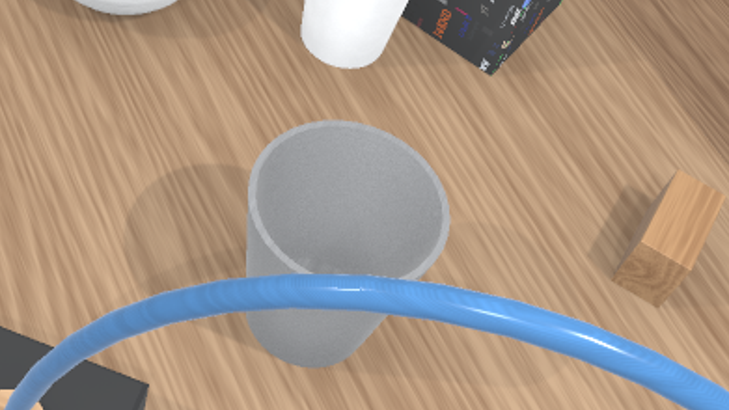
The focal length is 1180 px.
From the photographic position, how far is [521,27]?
0.625 meters

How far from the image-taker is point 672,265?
556 mm

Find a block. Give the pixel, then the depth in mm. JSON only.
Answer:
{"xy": [668, 239], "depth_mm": 559}

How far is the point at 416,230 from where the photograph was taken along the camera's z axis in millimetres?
493

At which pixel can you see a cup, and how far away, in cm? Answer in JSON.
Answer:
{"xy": [338, 226], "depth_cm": 52.9}

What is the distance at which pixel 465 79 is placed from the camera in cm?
63.7
